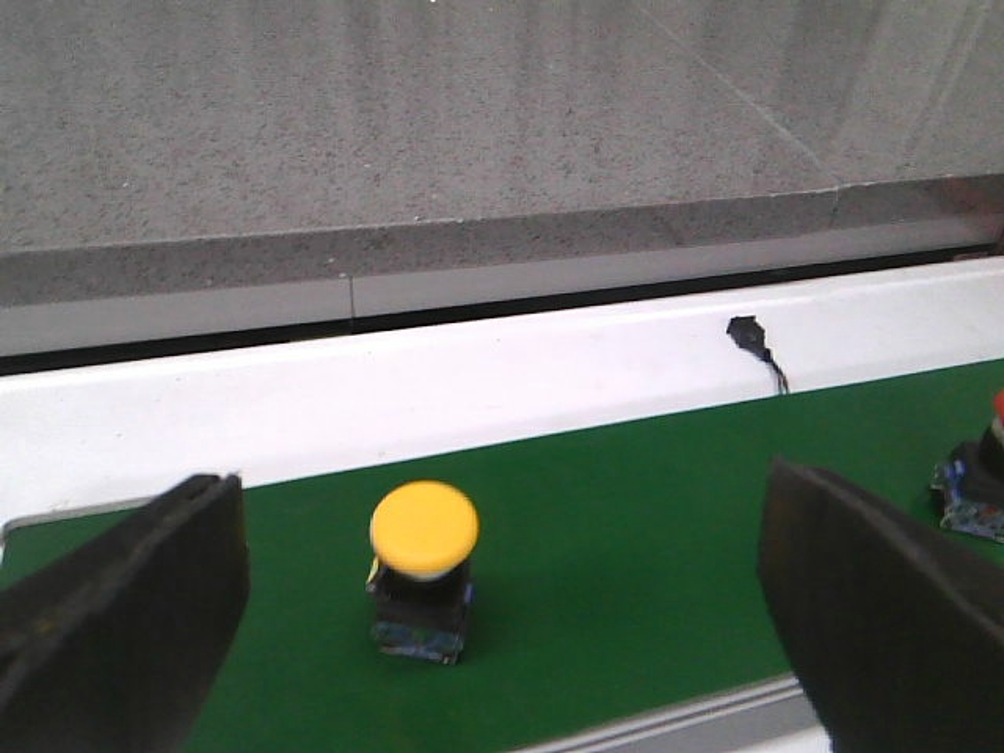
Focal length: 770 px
[request] I'd like to know the width of the yellow button.
[1] 3.9 centimeters
[2] 7.0 centimeters
[3] 12.3 centimeters
[4] 21.7 centimeters
[reply] [1] 3.9 centimeters
